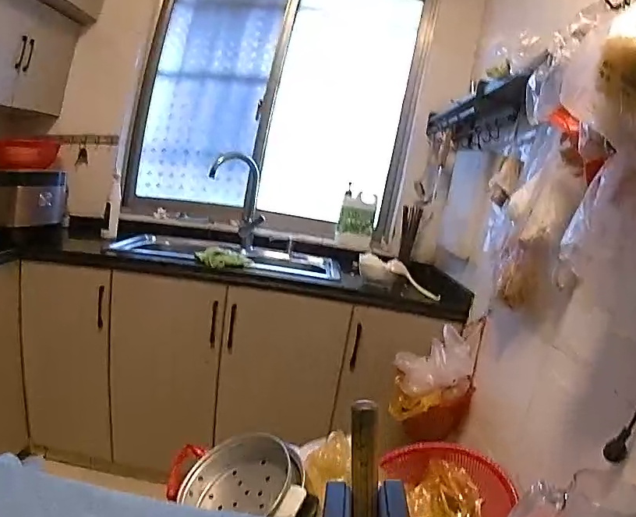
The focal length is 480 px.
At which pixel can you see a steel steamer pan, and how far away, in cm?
(241,476), 79.5 cm

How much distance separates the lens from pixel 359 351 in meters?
1.38

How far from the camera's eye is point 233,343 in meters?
1.39

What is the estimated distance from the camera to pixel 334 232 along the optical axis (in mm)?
1982

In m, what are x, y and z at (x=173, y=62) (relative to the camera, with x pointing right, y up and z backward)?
(-0.643, 0.904, -1.960)

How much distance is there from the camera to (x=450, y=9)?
182.5 cm

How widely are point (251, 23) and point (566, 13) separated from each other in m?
1.34

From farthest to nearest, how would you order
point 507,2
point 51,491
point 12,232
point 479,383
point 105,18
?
1. point 105,18
2. point 507,2
3. point 12,232
4. point 479,383
5. point 51,491

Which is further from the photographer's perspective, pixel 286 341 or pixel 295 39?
pixel 295 39

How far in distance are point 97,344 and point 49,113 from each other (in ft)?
3.49

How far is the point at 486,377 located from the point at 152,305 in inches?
38.03

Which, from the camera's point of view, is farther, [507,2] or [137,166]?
[137,166]

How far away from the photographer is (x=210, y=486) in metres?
0.78

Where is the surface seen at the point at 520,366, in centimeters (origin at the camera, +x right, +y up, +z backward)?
(43.9, -22.2, -95.4)

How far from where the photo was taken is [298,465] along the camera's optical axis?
2.358 ft

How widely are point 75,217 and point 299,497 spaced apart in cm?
167.5

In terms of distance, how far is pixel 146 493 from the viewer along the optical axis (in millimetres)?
1380

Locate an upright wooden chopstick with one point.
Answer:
(363, 461)

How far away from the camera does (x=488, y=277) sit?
126.9 cm
